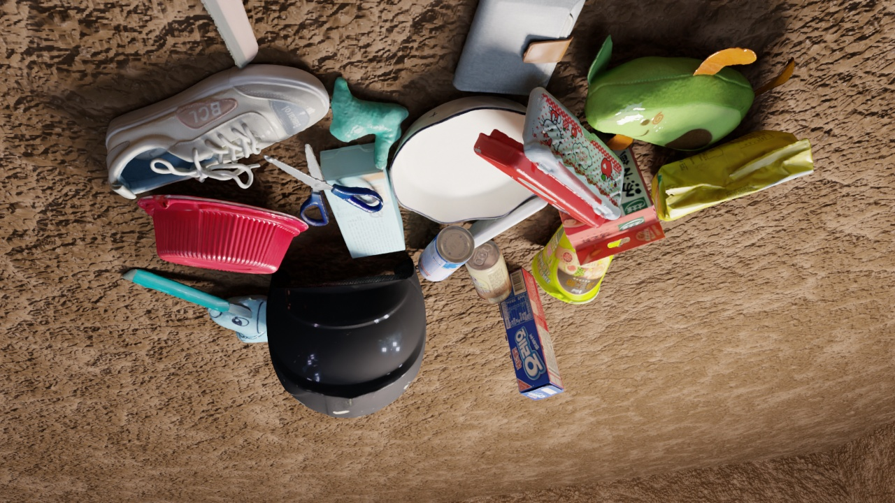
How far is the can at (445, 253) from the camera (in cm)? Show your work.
Opposite edges: (468, 230), (424, 278)
Real size ≈ 9.2 cm
Size in pixels = √((468 − 424)² + (278 − 230)²) = 65 px
Focal length ≈ 640 px
Depth = focal length × real size / size in pixels = 640 × 9.2 / 65 = 90.6 cm
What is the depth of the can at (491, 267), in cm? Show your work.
Opposite edges: (478, 246), (501, 301)
Real size ≈ 9.2 cm
Size in pixels = √((501 − 478)² + (301 − 246)²) = 60 px
Depth = focal length × real size / size in pixels = 640 × 9.2 / 60 = 98.1 cm
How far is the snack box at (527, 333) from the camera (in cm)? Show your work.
Opposite edges: (512, 273), (543, 398)
Real size ≈ 20.7 cm
Size in pixels = √((543 − 512)² + (398 − 273)²) = 129 px
Depth = focal length × real size / size in pixels = 640 × 20.7 / 129 = 102.7 cm
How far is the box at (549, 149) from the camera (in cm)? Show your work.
Opposite edges: (493, 130), (599, 225)
Real size ≈ 16.1 cm
Size in pixels = √((599 − 493)² + (225 − 130)²) = 142 px
Depth = focal length × real size / size in pixels = 640 × 16.1 / 142 = 72.6 cm
